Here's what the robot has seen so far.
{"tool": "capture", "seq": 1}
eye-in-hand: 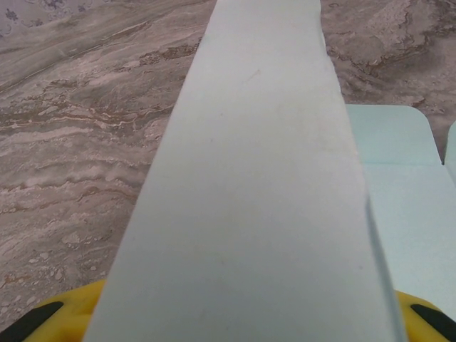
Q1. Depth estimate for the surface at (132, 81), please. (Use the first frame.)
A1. 26.9 centimetres

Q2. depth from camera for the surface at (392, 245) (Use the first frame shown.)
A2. 14.7 centimetres

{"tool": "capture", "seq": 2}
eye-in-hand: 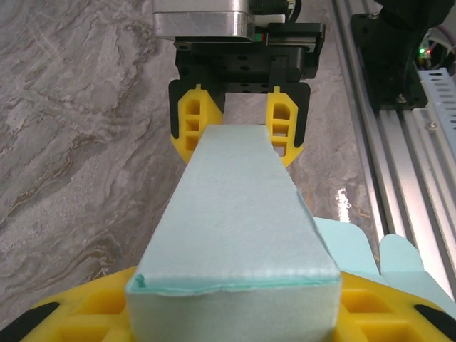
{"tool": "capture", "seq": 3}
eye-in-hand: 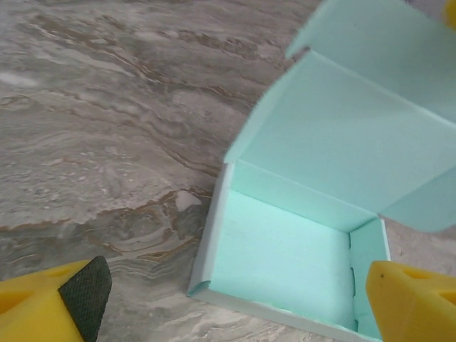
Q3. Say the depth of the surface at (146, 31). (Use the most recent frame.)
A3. 33.8 centimetres

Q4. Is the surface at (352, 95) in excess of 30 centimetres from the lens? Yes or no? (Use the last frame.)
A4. No

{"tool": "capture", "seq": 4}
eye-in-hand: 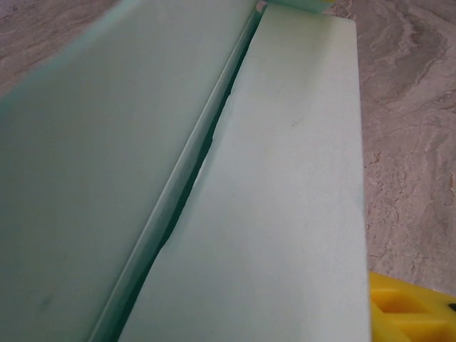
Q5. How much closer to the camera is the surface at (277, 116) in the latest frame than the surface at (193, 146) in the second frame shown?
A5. 10.6 centimetres

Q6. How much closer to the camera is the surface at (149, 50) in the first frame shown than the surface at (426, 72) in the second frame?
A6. 9.2 centimetres

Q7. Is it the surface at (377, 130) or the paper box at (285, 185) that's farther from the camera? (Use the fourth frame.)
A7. The surface at (377, 130)

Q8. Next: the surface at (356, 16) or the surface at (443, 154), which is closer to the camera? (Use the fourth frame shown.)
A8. The surface at (443, 154)

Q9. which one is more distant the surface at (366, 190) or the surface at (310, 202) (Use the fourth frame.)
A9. The surface at (366, 190)

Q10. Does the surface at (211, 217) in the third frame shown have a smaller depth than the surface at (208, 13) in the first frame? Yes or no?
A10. Yes

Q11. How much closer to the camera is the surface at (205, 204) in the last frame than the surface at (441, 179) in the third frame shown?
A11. 13.6 centimetres

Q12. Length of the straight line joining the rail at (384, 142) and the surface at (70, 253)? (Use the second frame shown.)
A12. 38.9 centimetres

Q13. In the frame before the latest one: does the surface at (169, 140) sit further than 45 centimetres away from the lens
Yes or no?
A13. No

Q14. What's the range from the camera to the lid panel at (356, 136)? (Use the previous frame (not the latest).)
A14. 19.0 centimetres

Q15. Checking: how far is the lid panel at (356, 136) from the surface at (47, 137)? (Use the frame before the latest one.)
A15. 23.4 centimetres

